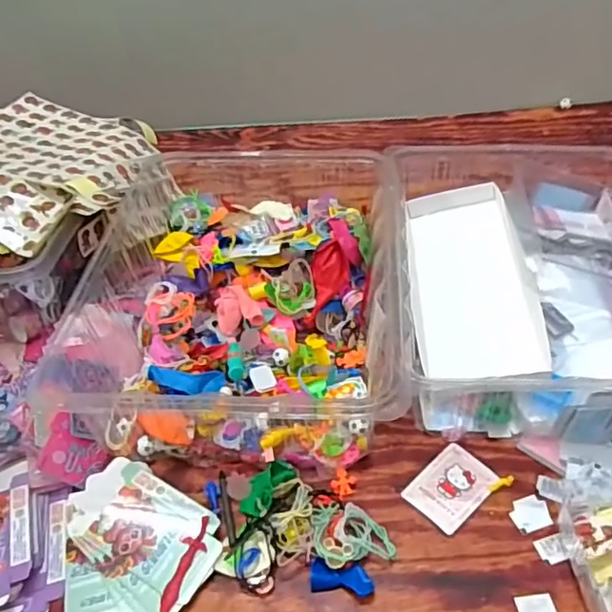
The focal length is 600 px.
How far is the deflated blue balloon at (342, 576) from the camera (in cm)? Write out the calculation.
Edge pixels: (309, 574), (373, 583)
Actual size: about 5.9 cm
Apparent size = sqrt((373 - 309)^2 + (583 - 574)^2) = 65 px
Depth = focal length * actual size / apparent size = 600 * 5.9 / 65 = 54.5 cm
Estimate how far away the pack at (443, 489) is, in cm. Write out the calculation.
Edge pixels: (476, 458), (424, 516)
Actual size: about 8.0 cm
Apparent size = sqrt((476 - 424)^2 + (516 - 458)^2) = 78 px
Depth = focal length * actual size / apparent size = 600 * 8.0 / 78 = 61.5 cm
